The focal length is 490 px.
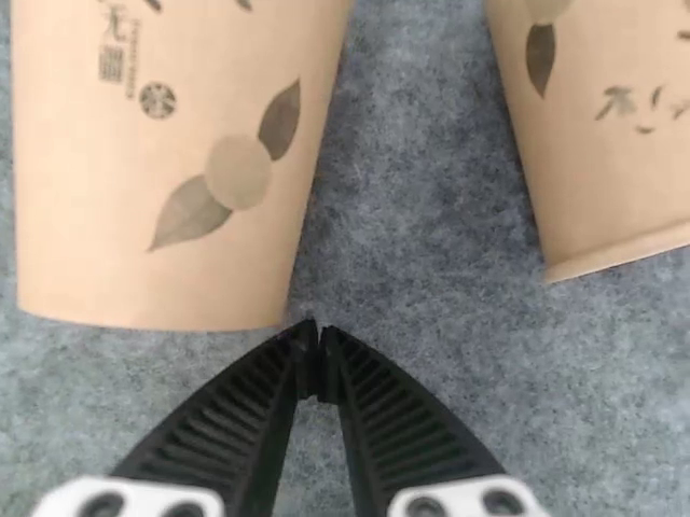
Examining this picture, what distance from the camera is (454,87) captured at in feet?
0.479

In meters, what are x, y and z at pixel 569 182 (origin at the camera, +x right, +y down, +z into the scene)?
(0.048, -0.015, 0.103)

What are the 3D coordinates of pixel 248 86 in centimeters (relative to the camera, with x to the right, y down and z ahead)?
(-1.6, -3.0, 8.8)

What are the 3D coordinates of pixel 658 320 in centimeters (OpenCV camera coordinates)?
(9.3, 2.0, 14.3)

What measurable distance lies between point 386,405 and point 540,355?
64 millimetres

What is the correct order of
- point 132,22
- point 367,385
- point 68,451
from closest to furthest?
point 132,22 → point 367,385 → point 68,451

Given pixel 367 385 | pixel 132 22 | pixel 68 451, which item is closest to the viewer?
pixel 132 22

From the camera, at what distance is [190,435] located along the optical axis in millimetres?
86

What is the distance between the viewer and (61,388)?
0.132m

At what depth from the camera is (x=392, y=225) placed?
141 mm

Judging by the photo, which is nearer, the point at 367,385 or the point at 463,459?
the point at 463,459

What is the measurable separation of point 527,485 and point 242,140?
0.394 feet

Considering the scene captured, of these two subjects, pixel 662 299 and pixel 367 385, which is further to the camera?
pixel 662 299

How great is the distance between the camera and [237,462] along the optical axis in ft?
0.267

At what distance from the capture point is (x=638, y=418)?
0.140m

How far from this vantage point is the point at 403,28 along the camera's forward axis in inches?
5.76

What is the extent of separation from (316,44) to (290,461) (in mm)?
104

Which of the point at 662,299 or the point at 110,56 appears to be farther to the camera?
the point at 662,299

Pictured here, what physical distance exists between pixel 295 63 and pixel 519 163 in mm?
82

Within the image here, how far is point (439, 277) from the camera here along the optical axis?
141 mm

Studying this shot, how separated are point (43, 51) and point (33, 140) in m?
0.015

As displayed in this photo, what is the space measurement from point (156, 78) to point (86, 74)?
0.037 feet

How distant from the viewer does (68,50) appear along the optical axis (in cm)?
8.0
